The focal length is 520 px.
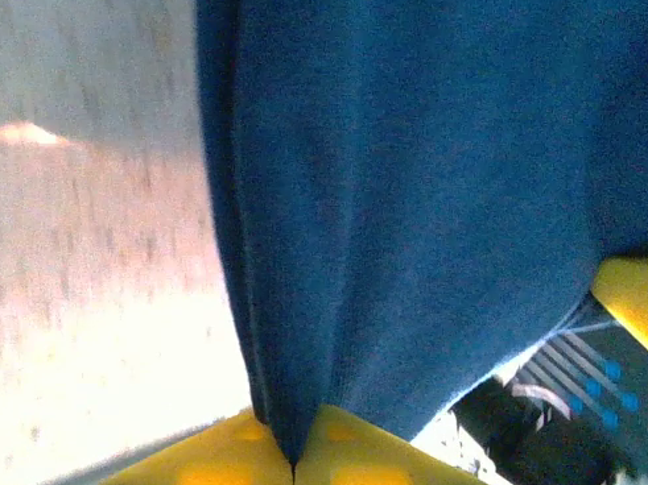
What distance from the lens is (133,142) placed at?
0.110 metres

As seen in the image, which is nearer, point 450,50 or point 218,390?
point 450,50

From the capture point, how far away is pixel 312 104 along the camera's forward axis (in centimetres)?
9.9

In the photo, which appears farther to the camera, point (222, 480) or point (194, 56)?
point (194, 56)

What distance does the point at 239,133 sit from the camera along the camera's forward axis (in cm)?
9.4

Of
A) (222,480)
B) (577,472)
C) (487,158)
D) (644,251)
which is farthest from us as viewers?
(577,472)

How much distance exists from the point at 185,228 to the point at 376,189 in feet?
0.172

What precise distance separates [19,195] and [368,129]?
0.252 feet

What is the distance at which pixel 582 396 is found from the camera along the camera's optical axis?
712mm

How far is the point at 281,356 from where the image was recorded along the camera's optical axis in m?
0.094

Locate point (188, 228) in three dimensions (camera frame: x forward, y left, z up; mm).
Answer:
(139, 37, 4)

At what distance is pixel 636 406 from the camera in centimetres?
66.9

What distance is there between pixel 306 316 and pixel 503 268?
0.317ft

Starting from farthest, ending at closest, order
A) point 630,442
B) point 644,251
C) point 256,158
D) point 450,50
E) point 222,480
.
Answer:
point 630,442 > point 644,251 > point 450,50 > point 256,158 > point 222,480

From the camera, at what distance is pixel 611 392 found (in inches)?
27.13

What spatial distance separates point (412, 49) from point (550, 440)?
40.7cm

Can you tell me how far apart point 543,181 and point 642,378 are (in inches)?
24.57

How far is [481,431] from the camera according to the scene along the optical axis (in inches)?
17.61

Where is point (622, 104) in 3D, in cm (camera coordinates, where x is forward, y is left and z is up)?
(17.6, -9.8, 4.6)

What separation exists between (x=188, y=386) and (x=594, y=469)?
0.364 metres

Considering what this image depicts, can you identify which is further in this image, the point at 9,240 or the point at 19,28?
the point at 9,240

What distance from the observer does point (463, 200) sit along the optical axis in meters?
0.154

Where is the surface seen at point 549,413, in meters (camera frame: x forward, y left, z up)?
(0.451, -0.193, -0.147)
